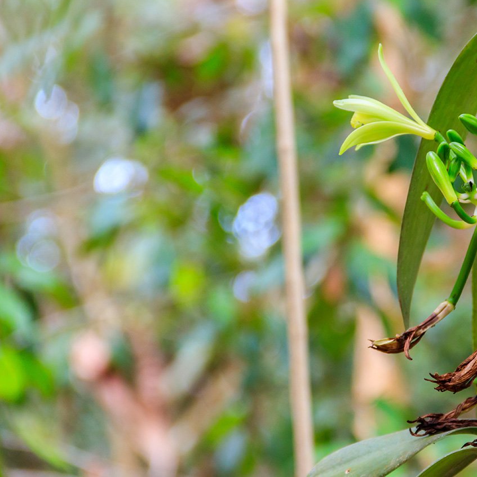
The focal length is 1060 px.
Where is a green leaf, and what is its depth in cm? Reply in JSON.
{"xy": [444, 116], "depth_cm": 60.0}
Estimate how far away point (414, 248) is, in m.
0.617
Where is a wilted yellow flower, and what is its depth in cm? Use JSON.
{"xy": [381, 116], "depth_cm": 57.0}
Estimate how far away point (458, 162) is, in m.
0.542
